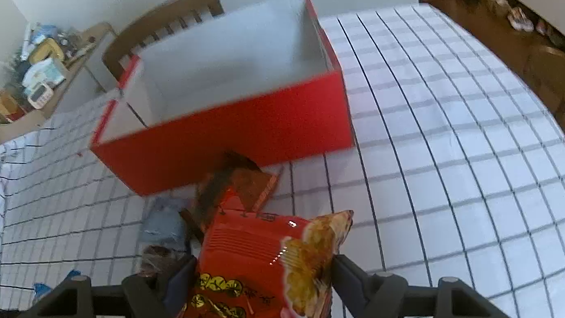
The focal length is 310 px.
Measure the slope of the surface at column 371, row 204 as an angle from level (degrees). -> approx. 0°
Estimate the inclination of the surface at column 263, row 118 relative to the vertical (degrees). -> approx. 4°
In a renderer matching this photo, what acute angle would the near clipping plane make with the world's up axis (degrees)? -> approx. 48°
